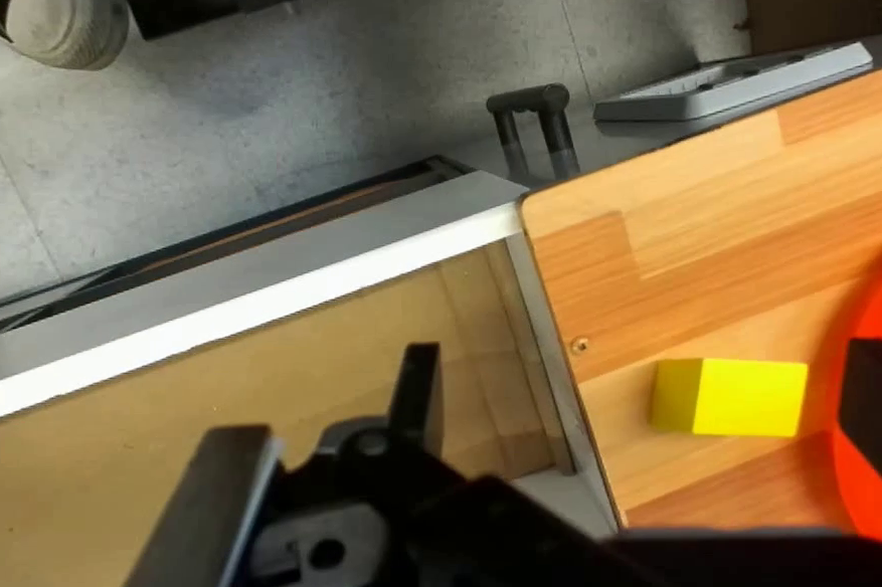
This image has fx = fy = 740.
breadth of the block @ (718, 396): 3.0 cm
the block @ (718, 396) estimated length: 5.7 cm
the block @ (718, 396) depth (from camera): 28.4 cm
